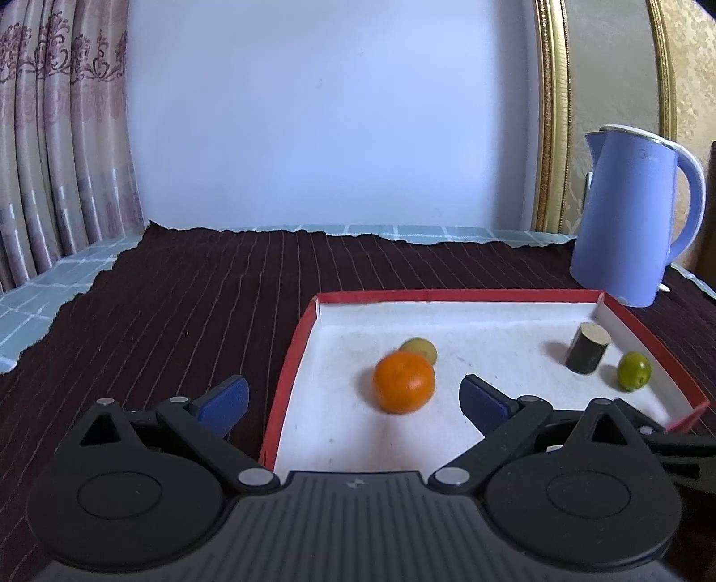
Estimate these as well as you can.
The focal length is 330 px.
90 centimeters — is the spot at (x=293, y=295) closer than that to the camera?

yes

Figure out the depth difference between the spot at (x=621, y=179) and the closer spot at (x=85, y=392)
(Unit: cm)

8.5 centimeters

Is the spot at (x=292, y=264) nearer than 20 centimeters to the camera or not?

no

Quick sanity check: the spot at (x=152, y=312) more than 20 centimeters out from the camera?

yes

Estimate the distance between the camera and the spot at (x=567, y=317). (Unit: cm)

30.3 centimeters

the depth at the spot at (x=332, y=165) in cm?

81.2 centimeters

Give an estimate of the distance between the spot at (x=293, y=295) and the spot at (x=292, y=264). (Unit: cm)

8.9 centimeters

